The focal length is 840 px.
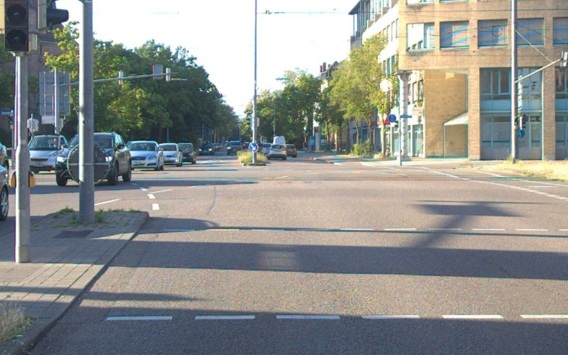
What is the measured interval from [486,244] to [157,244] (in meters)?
4.49

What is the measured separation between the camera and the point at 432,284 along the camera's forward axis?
342 inches

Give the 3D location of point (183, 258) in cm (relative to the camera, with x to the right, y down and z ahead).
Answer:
(-123, 95, 1039)

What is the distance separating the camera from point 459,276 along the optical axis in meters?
9.09

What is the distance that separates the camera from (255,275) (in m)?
9.15

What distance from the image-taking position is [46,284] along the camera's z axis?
844 centimetres

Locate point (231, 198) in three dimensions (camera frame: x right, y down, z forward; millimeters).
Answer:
(-1194, 464, 19337)

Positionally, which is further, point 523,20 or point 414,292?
point 523,20

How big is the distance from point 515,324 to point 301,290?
7.40 ft

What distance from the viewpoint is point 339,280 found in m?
8.81

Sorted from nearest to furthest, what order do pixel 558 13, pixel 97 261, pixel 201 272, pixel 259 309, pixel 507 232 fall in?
pixel 259 309, pixel 201 272, pixel 97 261, pixel 507 232, pixel 558 13

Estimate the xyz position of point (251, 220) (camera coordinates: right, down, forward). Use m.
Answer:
(-0.57, 0.71, 14.73)

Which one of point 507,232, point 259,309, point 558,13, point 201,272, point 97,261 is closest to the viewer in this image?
point 259,309

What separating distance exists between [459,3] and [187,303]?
60.8 meters

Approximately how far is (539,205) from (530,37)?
49.8 m

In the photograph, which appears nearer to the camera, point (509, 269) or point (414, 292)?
point (414, 292)

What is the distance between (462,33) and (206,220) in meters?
53.9

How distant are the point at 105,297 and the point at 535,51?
198 ft

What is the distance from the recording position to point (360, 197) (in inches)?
752

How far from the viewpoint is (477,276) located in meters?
9.05

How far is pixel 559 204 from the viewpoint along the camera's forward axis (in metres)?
17.6

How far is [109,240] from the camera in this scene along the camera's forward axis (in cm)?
1190

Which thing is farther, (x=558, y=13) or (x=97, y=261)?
(x=558, y=13)
